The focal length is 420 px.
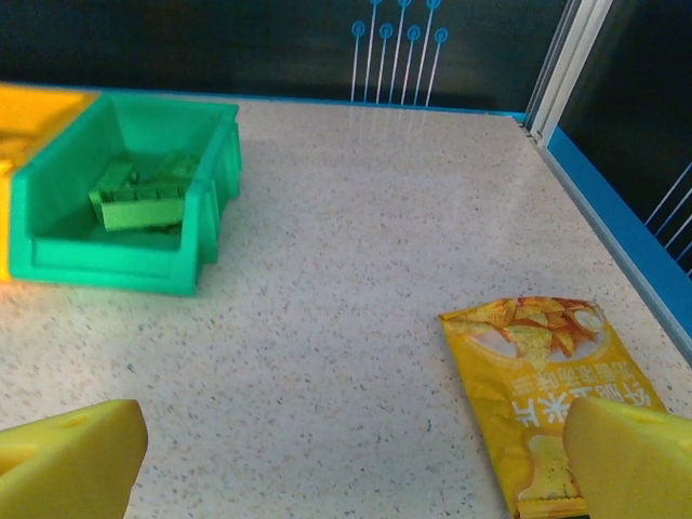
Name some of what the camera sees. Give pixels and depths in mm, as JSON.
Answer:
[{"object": "green bin", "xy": [108, 260], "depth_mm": 280}]

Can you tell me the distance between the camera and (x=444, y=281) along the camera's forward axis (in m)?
0.348

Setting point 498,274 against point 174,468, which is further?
point 498,274

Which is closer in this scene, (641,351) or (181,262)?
(181,262)

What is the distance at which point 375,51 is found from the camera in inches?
22.36

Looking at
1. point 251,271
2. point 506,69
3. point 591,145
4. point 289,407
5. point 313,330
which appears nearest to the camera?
point 289,407

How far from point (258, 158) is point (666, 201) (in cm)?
42.5

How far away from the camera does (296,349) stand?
0.951 feet

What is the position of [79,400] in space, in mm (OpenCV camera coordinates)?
(-160, 82, 251)

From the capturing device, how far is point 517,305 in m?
0.298

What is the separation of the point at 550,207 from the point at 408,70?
11.26 inches

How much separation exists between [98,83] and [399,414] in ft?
1.960

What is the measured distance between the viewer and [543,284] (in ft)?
1.168

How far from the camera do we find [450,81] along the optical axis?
59.9cm

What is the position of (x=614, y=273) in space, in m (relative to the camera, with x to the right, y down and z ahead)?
(0.238, 0.008, 0.374)

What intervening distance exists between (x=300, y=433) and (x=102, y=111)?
1.008 ft

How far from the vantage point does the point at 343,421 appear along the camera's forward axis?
25.6 cm

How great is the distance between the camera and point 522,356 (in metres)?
0.266
